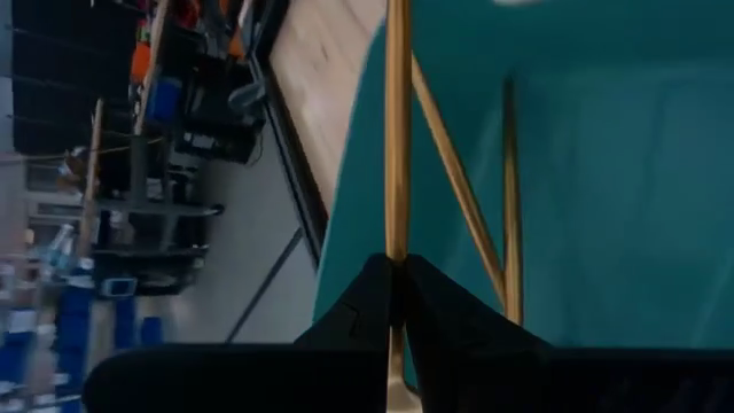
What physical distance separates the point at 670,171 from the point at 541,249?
5.8cm

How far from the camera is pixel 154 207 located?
3.258 m

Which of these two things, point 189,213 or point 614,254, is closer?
point 614,254

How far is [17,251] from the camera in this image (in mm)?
3324

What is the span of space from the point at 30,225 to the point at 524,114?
456.3cm

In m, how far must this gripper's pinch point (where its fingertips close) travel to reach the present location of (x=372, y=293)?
0.033

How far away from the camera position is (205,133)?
107.52 inches

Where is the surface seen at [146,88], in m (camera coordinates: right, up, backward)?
(-1.514, 0.823, -2.500)

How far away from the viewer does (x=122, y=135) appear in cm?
343.7

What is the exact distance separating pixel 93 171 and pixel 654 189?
3.864 meters

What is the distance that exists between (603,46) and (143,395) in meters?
0.175

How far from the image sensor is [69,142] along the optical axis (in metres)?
3.684

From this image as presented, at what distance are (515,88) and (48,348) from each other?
441.5 centimetres

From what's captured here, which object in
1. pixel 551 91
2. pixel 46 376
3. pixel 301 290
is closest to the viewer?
pixel 551 91

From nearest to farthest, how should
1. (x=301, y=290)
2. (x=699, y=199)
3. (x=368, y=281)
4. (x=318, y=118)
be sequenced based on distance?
(x=368, y=281), (x=699, y=199), (x=318, y=118), (x=301, y=290)

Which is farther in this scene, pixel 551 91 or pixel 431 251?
pixel 431 251

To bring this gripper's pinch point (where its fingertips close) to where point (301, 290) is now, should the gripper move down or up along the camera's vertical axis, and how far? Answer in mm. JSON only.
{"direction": "down", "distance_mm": 445}

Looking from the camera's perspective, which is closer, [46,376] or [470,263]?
[470,263]

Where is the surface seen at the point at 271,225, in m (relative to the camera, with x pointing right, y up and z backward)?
(-0.669, -0.104, -2.539)

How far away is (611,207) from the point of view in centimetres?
15.2

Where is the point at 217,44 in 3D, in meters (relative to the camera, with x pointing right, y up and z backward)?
(-1.005, 1.098, -2.440)

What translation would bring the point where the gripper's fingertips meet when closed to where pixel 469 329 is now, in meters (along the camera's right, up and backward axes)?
(0.007, -0.002, 0.046)

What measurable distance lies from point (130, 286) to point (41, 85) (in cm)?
213.0

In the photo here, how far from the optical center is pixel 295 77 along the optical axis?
0.416 meters

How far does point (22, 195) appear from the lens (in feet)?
11.288

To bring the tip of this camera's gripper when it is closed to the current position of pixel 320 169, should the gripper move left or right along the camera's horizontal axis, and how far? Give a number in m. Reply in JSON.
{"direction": "left", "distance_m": 0.056}

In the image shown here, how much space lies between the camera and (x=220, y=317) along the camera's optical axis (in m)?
3.163
